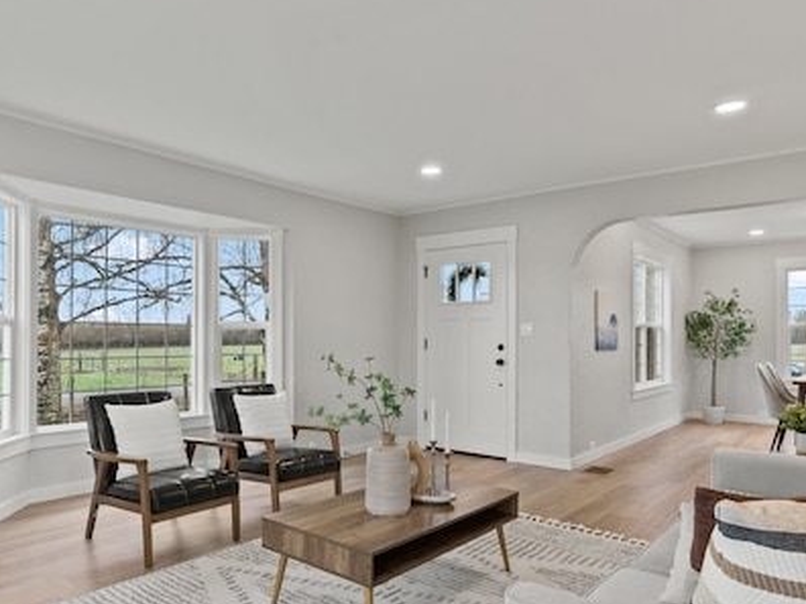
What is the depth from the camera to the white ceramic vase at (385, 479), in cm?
263.1
